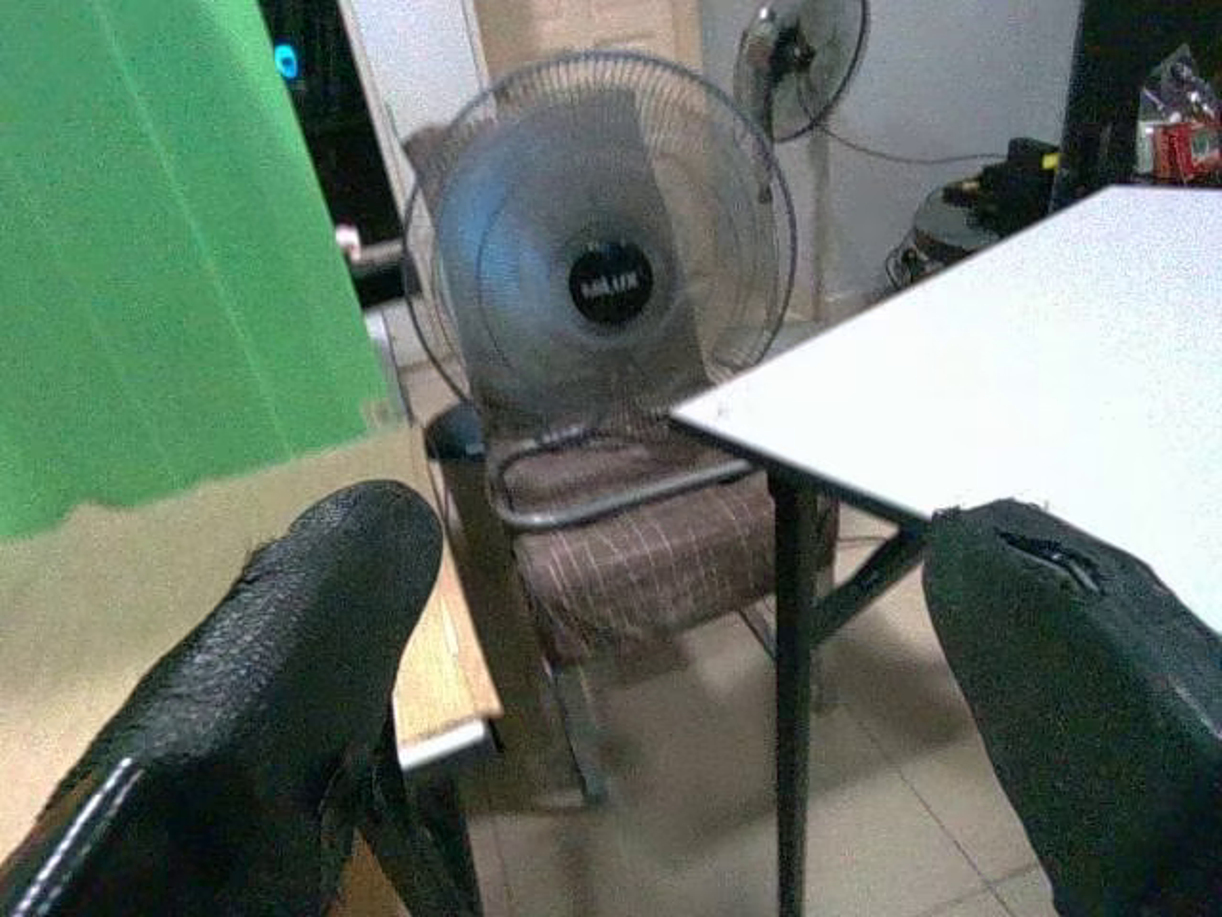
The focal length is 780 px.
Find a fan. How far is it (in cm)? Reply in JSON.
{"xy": [600, 220], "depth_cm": 83.2}
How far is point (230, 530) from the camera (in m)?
0.53
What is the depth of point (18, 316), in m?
0.50
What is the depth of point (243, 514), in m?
0.54
